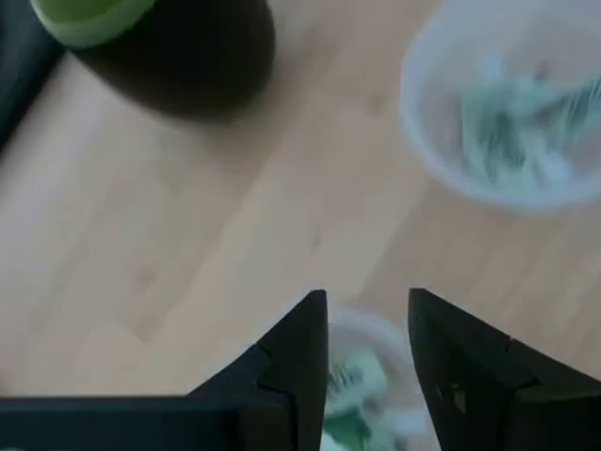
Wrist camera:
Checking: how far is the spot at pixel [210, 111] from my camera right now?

around 9.4 in

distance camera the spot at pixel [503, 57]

around 8.4 in

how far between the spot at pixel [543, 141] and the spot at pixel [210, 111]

around 7.1 in

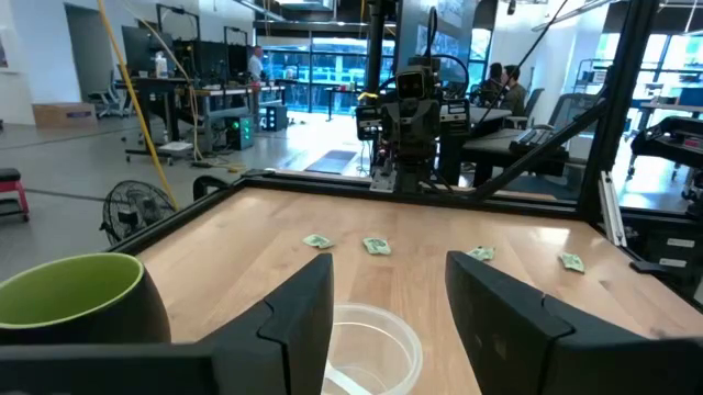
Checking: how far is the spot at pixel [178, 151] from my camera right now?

around 163.6 in

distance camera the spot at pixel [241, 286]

around 16.9 in

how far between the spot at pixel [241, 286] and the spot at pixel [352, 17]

around 201.0 in

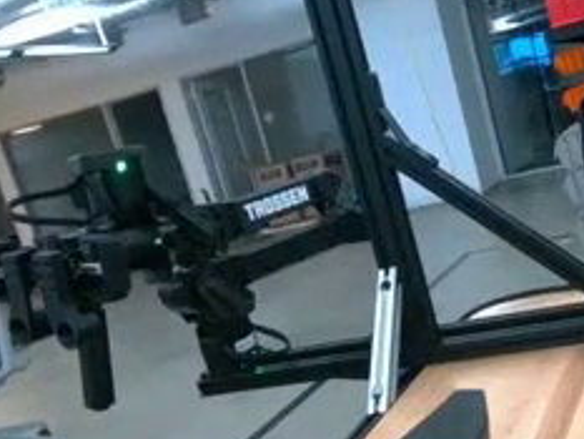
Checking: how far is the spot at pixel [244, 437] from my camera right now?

around 136.8 in

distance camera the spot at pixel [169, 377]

around 189.4 in

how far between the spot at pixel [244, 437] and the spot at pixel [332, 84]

around 113.3 in

